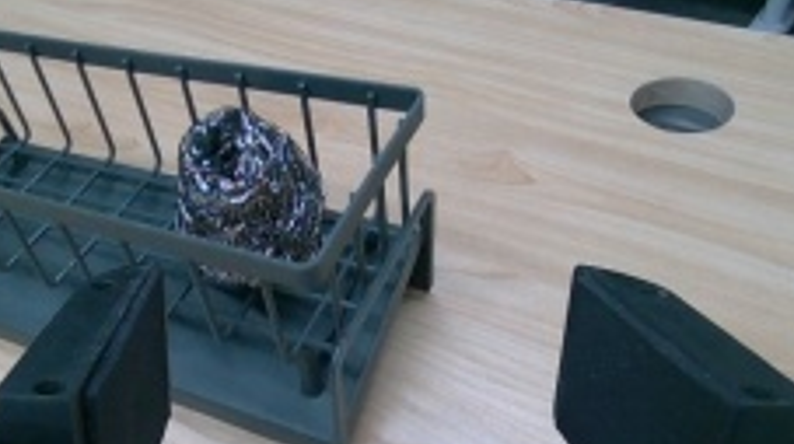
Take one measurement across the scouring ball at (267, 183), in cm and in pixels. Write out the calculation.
Physical size ~ 4.9 cm
Opposite edges: (180, 183), (320, 183)
Apparent size = 320 - 180 = 140 px
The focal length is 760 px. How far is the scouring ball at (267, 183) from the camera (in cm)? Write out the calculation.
Depth = focal length * physical size / apparent size = 760 * 4.9 / 140 = 26.6 cm
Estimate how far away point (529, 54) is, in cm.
44.5
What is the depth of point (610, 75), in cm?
42.0
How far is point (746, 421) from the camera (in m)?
0.069
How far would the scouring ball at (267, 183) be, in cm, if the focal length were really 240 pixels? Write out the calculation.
Depth = focal length * physical size / apparent size = 240 * 4.9 / 140 = 8.4 cm
